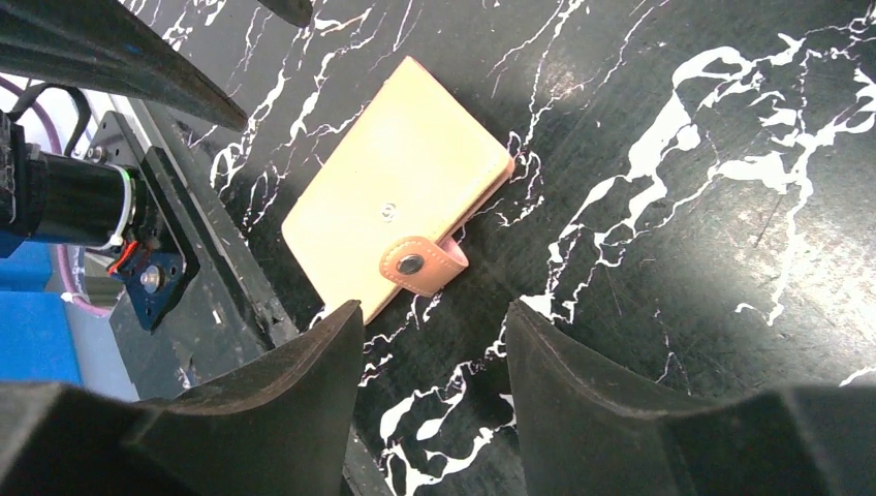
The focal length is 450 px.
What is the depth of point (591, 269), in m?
0.164
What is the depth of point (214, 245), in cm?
29.9
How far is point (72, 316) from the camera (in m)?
0.394
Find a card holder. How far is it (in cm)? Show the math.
Location: (417, 165)
Opposite edges: (326, 306), (470, 115)
Span in the image = √((470 − 326)² + (306 − 115)²) = 239 px
Real span ≈ 10.4 cm
Depth = focal length × real span / span in the image = 450 × 10.4 / 239 = 19.6 cm
